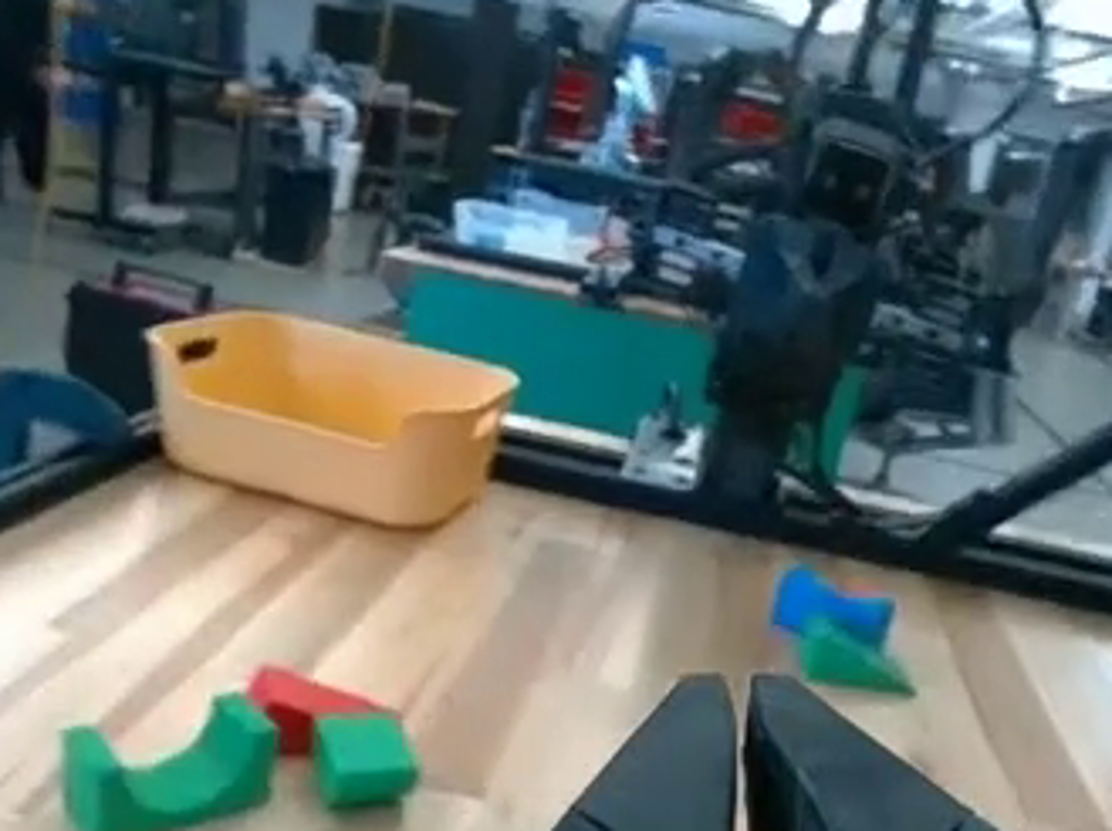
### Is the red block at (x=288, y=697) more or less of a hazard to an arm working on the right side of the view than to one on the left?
less

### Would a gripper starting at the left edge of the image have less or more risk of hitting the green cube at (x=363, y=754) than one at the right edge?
more

